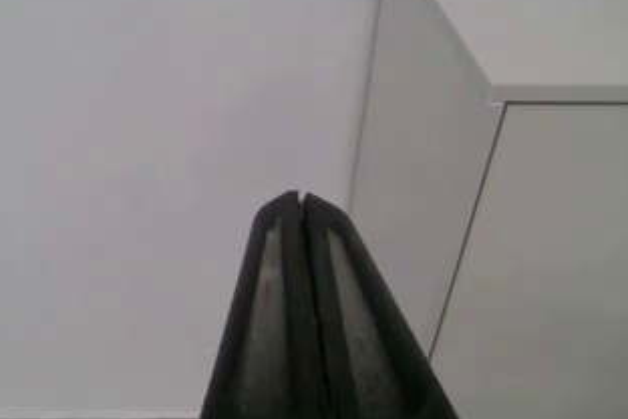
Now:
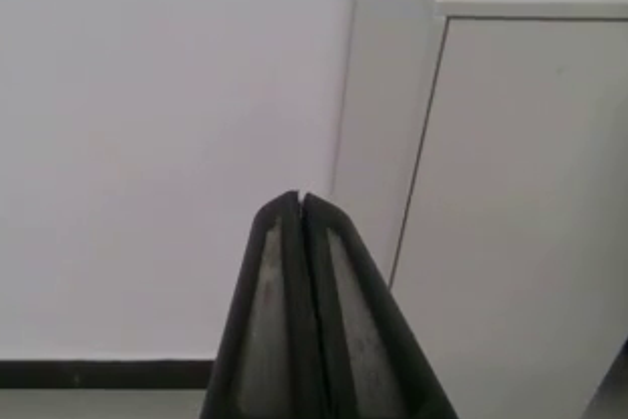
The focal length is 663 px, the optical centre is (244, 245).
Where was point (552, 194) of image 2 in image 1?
[616, 295]
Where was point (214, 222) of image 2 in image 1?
[212, 281]
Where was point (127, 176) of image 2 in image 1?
[116, 233]
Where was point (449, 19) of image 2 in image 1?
[507, 104]
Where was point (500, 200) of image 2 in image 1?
[554, 303]
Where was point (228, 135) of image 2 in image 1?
[228, 191]
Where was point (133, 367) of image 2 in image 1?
out of view
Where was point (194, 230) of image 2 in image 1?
[190, 289]
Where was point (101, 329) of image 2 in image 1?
[90, 390]
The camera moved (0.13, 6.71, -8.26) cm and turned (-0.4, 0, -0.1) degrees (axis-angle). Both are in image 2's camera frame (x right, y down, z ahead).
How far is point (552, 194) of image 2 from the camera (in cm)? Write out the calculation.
Match in image 1: (616, 295)
Lens distortion: small
Without the rotation = (616, 295) rotated by (0.4, 0, 0.1) degrees = (616, 291)
Parallax in y = 291 - 194 = 97 px
Pixels from centre = 291 - 245 = 46 px
Depth = (focal length · move down - pixels from centre · move ahead) / parallax = (663 · 6.71 - 46 · (-8.26)) / 97 = (4448.73 - (-379.96)) / 97 = 4828.69 / 97 = 49.8 cm
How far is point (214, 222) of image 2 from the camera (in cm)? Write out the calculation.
Match in image 1: (212, 281)
Lens distortion: small
Without the rotation = (212, 281) rotated by (0.4, 0, 0.1) degrees = (212, 276)
Parallax in y = 276 - 222 = 54 px
Pixels from centre = 276 - 245 = 31 px
Depth = (focal length · move down - pixels from centre · move ahead) / parallax = (663 · 6.71 - 31 · (-8.26)) / 54 = (4448.73 - (-256.06)) / 54 = 4704.79 / 54 = 87.1 cm
